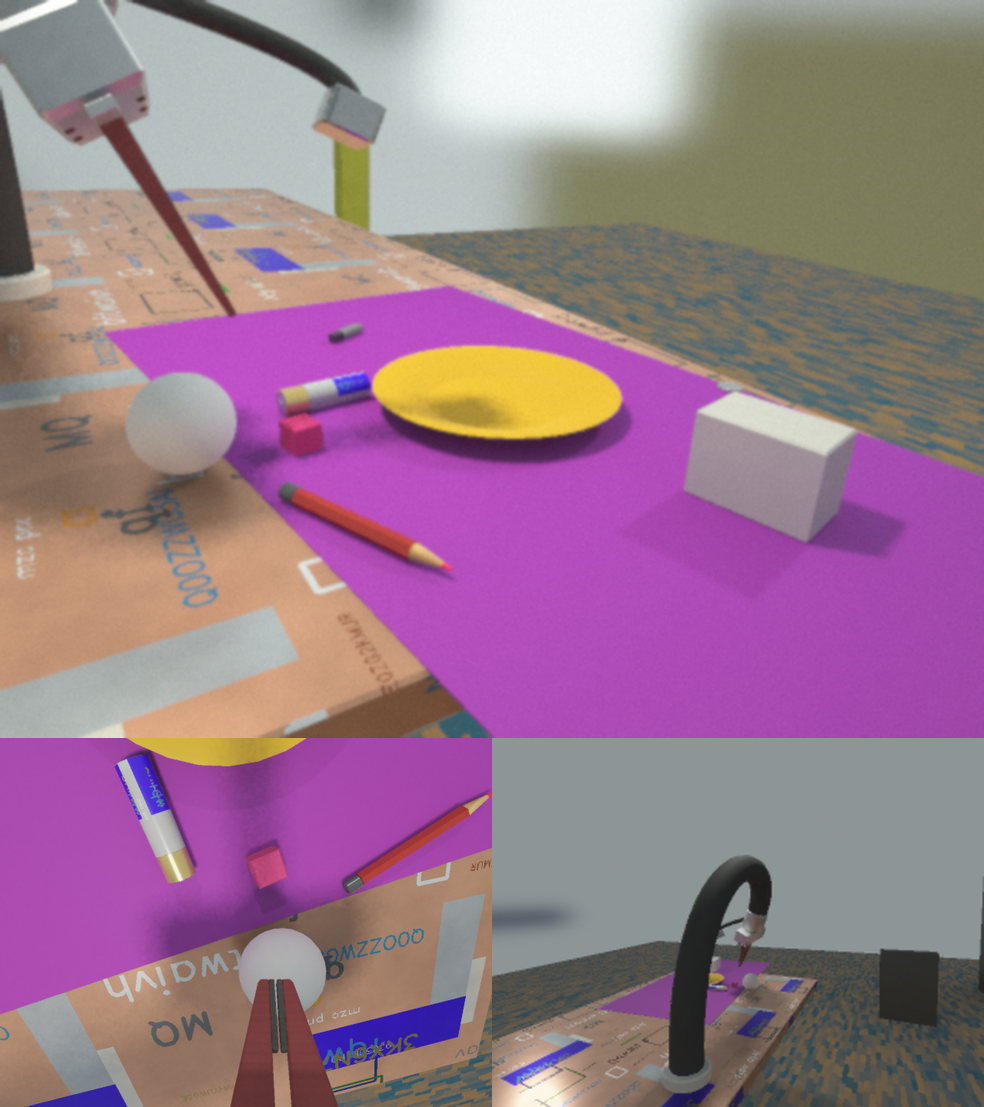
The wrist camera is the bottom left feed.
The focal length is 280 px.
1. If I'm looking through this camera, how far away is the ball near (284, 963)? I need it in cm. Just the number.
15.6
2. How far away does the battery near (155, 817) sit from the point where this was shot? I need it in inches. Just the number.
5.7
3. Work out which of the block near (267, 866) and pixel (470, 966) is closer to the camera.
block near (267, 866)
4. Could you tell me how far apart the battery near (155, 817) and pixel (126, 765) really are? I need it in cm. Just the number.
2.6
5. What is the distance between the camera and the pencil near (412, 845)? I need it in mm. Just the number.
183
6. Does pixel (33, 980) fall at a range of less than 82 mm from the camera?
no
